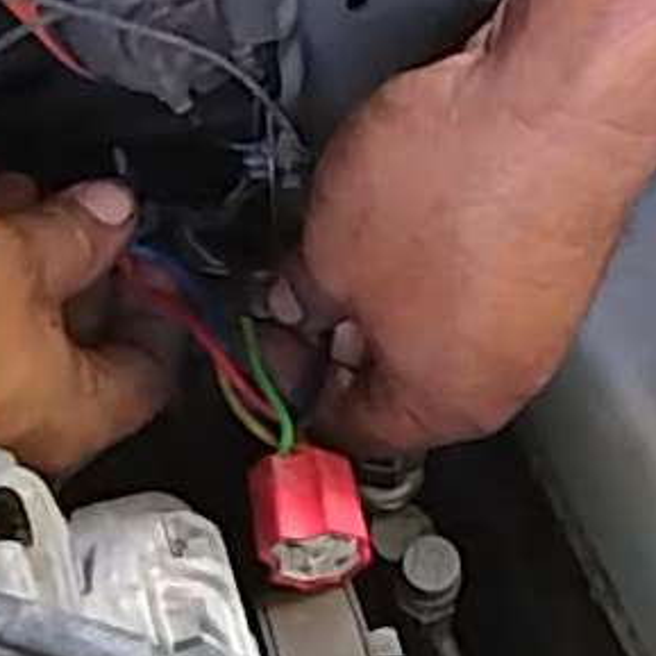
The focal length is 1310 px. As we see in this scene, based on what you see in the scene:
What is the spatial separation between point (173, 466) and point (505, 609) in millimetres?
128

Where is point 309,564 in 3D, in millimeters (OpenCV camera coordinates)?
(-5, 62, 344)

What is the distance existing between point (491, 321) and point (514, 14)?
71 mm

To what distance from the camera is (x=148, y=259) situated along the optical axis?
1.338 ft

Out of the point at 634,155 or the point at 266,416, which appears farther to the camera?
the point at 266,416

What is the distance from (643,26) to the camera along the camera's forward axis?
269mm

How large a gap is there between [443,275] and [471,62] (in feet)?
0.160

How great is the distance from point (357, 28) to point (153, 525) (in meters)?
0.180

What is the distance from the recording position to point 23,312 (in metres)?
0.337

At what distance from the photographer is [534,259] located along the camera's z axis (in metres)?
0.304

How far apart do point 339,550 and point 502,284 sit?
0.086 m

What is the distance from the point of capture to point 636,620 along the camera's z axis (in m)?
0.384

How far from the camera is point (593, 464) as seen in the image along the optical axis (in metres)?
0.386

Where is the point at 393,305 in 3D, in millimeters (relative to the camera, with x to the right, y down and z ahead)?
(16, -5, 319)

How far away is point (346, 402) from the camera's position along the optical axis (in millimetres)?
372

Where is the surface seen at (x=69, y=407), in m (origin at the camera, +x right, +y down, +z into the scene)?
(-0.067, 0.021, 0.351)

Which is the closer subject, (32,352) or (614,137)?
(614,137)

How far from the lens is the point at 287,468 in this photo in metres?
0.344

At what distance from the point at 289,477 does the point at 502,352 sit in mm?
67

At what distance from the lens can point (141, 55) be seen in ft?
1.358
